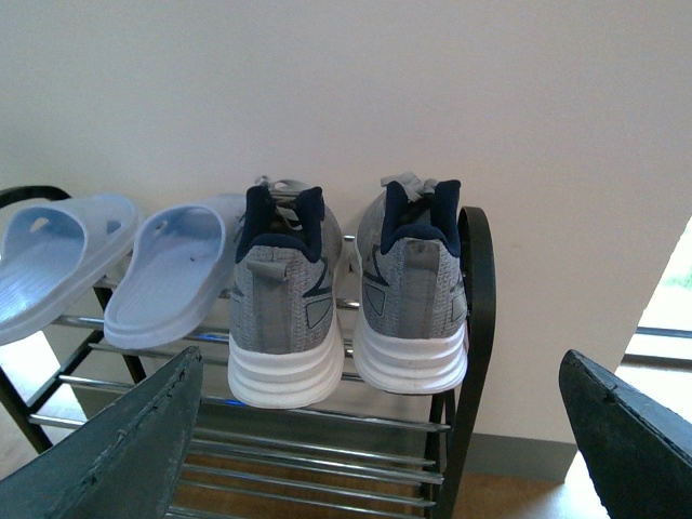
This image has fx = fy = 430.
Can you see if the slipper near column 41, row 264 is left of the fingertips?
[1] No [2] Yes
[2] Yes
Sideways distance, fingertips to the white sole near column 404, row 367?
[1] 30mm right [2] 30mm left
[1] 30mm right
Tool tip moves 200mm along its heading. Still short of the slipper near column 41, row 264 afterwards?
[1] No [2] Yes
[2] Yes
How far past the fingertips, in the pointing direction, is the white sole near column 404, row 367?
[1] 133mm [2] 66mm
[1] 133mm
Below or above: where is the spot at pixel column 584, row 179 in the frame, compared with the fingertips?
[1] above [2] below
[1] above
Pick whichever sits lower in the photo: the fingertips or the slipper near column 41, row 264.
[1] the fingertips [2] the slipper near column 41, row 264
[1] the fingertips
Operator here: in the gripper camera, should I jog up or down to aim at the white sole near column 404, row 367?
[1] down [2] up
[1] down
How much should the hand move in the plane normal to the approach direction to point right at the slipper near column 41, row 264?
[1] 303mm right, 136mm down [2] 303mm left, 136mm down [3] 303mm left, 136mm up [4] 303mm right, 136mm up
[2] 303mm left, 136mm down
